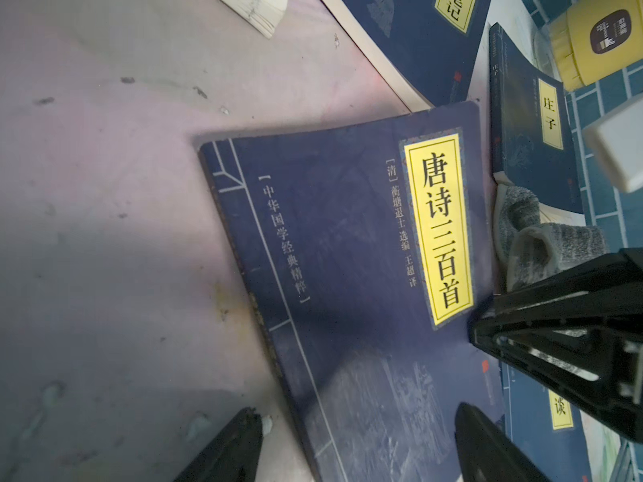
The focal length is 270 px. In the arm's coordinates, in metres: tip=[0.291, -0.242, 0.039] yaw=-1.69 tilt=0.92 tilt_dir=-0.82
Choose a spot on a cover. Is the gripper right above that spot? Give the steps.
Cover: at (360, 438)
Spot straight below the gripper: (324, 396)
Error right in the picture ≈ 0.020 m
Error up in the picture ≈ -0.020 m
Picture right, in the arm's axes = (cos(yaw), sin(yaw)) = (cos(-1.69), sin(-1.69)) = (-0.119, -0.993)
Picture up, in the arm's axes = (-sin(yaw), cos(yaw)) = (0.993, -0.119)
Move = error right * picture right + error up * picture up = 0.020 * (-0.119, -0.993) + (-0.020) * (0.993, -0.119) = (-0.022, -0.017) m
New position = tip + move = (0.291, -0.242) + (-0.022, -0.017) = (0.269, -0.259) m
Length of the move = sqrt((-0.022)^2 + (-0.017)^2) = 0.028 m
Lined up (within 0.02 m)? 0.028 >= 0.02, so no
